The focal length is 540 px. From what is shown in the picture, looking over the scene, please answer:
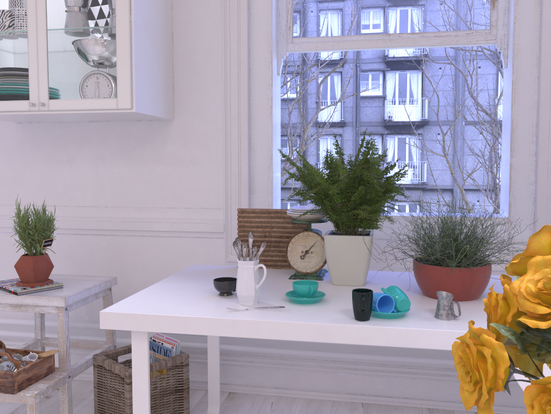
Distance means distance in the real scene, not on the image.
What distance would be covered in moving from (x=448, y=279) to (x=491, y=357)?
118 centimetres

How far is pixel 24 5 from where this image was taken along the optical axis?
2.18 meters

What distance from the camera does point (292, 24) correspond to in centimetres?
251

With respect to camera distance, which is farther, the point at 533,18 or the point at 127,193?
the point at 127,193

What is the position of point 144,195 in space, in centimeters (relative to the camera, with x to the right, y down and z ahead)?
(-62, -5, 257)

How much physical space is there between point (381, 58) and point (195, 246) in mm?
3738

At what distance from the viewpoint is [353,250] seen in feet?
5.87

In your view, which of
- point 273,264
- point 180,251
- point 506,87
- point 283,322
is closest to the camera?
point 283,322

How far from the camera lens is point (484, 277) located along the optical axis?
1.60 meters

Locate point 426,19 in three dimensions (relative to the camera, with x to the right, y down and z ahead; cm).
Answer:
(67, -83, 238)

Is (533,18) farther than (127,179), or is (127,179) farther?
(127,179)

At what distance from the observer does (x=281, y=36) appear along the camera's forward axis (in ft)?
8.22

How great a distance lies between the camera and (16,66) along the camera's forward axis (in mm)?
2212

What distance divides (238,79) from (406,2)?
2.72 ft

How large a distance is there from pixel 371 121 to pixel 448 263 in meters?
4.17

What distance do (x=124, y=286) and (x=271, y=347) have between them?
0.78 meters

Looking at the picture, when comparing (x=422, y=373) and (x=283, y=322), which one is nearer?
(x=283, y=322)

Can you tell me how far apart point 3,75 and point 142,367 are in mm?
1405

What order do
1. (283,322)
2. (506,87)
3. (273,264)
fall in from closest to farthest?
(283,322) → (273,264) → (506,87)

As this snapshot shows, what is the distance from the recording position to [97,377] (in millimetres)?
2184

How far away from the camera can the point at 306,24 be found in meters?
2.50

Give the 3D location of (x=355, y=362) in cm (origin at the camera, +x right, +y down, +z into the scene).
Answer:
(36, 69, 241)

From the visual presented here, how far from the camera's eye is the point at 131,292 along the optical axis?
8.58 ft
